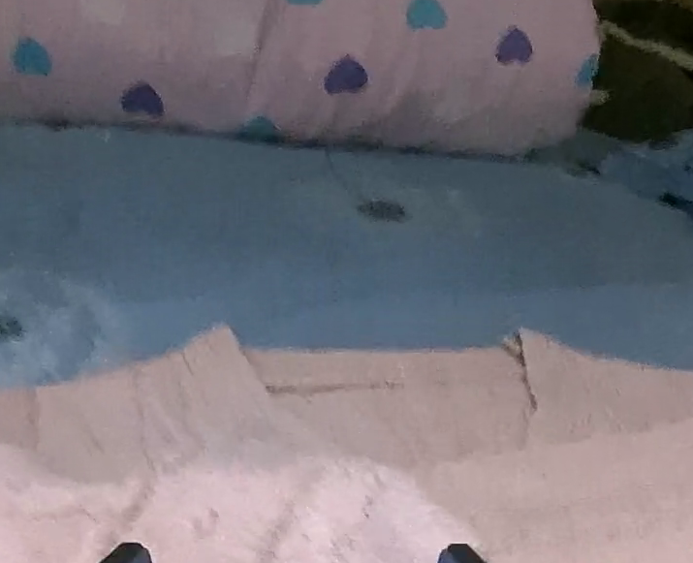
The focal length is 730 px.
From where the camera stands, is the spot at pixel (285, 247) or the spot at pixel (173, 290) closer? Tell me briefly.
Answer: The spot at pixel (173, 290), it seems.
Looking at this photo, what's the depth of the spot at pixel (289, 49), in metres? Tell me briefly.
Answer: About 0.668 meters.
Is the spot at pixel (304, 434) more in the foreground than the spot at pixel (298, 210)? Yes or no?
Answer: Yes.
Tell me the distance from the camera to the spot at pixel (561, 551). (in metres) Answer in a sentence.
Answer: It's 0.245 meters away.
Distance of the spot at pixel (173, 290) relative to the spot at pixel (298, 210), in metres? Tell me briefly.
Answer: approx 0.181 meters
What's the depth to the spot at pixel (412, 50), in metres? Tell me briefly.
Answer: Roughly 0.693 meters from the viewpoint.
